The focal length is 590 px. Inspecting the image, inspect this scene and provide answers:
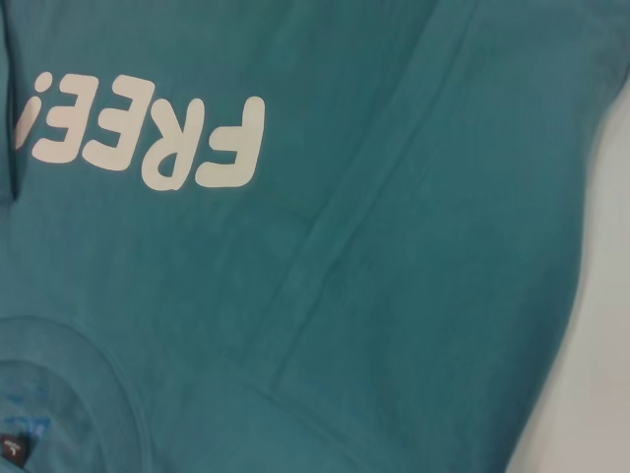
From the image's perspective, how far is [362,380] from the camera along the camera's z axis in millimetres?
249

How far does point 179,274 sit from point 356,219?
96 millimetres

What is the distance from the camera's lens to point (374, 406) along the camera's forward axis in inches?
9.63

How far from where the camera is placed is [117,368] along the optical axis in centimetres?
29.9

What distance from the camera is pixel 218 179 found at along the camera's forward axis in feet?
0.990

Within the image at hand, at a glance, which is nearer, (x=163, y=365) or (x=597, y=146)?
(x=597, y=146)

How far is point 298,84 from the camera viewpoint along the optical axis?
11.64 inches

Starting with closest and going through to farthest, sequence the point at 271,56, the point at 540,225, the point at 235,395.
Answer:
the point at 540,225 < the point at 235,395 < the point at 271,56

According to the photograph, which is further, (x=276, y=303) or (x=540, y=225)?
(x=276, y=303)

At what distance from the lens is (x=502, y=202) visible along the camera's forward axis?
0.242m

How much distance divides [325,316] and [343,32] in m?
0.139

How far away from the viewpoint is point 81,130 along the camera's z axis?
1.136ft

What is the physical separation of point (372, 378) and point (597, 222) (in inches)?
4.25

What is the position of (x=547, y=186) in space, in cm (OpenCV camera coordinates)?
(9.0, -2.1, 23.7)

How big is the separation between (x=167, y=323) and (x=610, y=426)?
197 millimetres

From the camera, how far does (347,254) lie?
0.264m

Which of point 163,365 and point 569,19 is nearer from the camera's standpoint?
point 569,19

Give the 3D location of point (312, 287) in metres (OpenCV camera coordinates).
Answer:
(-0.004, 0.022, 0.268)

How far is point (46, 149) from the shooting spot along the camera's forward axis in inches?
13.91

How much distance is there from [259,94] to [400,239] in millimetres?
110

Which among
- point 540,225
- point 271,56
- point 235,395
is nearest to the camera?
point 540,225

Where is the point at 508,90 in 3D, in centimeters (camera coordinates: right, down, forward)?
(7.9, -6.3, 25.3)

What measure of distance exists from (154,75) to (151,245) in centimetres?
9.8
